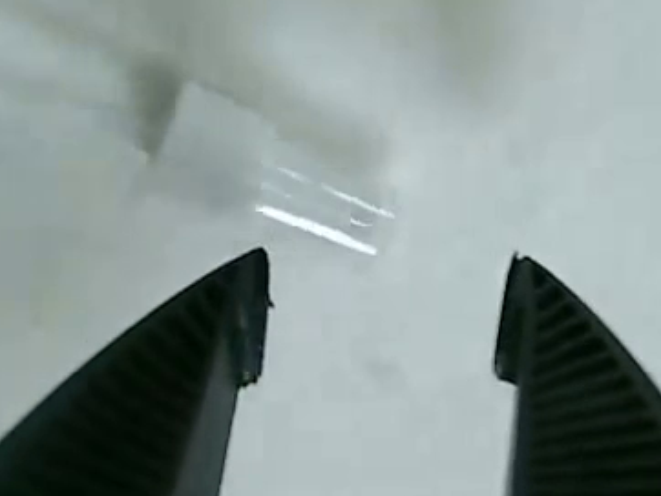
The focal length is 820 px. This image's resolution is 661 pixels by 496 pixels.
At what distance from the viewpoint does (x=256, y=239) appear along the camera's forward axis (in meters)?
0.164

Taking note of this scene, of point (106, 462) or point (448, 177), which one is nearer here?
point (106, 462)

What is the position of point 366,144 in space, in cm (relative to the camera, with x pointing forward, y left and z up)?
(15.4, -0.7, 1.9)

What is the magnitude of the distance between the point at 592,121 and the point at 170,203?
82mm

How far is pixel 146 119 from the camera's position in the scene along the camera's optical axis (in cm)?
15.2

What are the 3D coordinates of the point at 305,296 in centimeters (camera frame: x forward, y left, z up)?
(17.1, 0.5, -1.0)

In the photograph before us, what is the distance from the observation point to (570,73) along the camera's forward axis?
0.147 meters

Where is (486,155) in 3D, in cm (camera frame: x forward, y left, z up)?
(15.5, -3.0, 1.7)

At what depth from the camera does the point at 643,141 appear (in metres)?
0.154

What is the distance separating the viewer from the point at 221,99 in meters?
0.150

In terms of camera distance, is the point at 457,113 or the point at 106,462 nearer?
the point at 106,462

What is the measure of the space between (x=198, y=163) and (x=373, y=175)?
3.4 cm

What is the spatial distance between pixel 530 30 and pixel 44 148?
0.092 meters

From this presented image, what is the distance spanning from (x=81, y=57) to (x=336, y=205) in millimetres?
54

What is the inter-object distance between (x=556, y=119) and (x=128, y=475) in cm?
10.0

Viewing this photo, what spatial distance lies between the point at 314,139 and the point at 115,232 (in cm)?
4.5

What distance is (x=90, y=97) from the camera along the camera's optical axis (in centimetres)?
15.0

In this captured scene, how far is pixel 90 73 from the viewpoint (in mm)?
148

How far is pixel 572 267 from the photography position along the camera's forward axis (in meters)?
0.167

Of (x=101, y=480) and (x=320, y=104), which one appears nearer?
(x=101, y=480)

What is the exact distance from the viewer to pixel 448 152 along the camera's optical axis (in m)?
0.155
